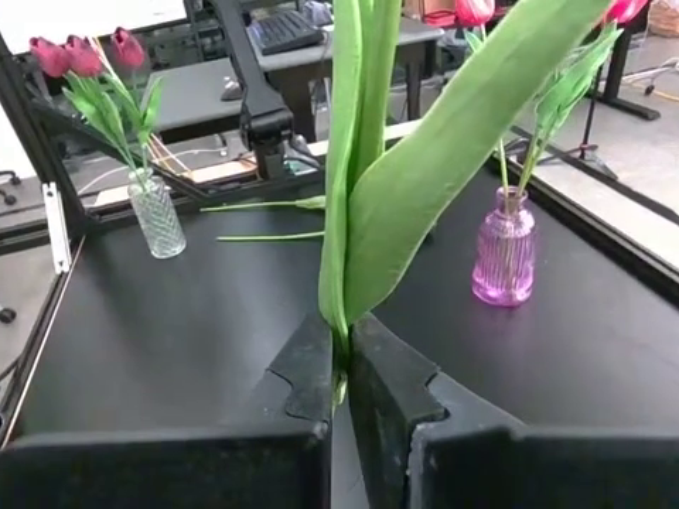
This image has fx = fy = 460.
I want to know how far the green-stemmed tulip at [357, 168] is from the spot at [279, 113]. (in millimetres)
Just about 697 millimetres.
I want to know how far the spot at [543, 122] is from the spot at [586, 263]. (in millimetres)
Just about 241 millimetres.
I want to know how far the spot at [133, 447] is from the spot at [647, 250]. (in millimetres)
Just about 656 millimetres.
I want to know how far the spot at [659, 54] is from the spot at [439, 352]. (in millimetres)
Just about 4612 millimetres.
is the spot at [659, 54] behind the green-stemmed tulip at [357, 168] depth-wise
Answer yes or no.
yes
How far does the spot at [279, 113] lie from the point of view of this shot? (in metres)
0.752 metres.
